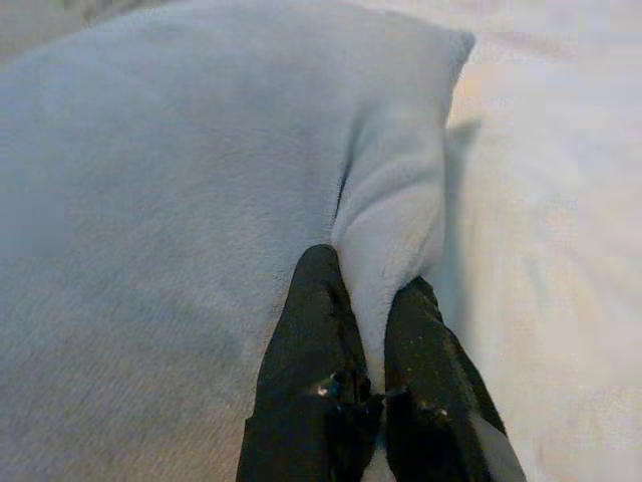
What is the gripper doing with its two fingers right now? It is pinching a fold of soft, light grey-blue fabric near one edge.
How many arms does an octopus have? An octopus has eight arms.
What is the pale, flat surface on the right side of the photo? It looks like a white or cream cloth, possibly a bed sheet.
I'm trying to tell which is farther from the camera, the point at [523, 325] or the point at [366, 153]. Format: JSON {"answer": "point at [523, 325]"}
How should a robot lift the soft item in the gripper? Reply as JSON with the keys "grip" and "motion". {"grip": "firm pinch on a thick fold", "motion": "lift slowly so it does not slip"}
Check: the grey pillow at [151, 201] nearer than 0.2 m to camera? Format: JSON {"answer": true}
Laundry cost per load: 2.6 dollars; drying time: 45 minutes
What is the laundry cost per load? 2.6 dollars
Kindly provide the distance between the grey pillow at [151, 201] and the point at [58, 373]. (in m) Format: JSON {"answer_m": 0.043}
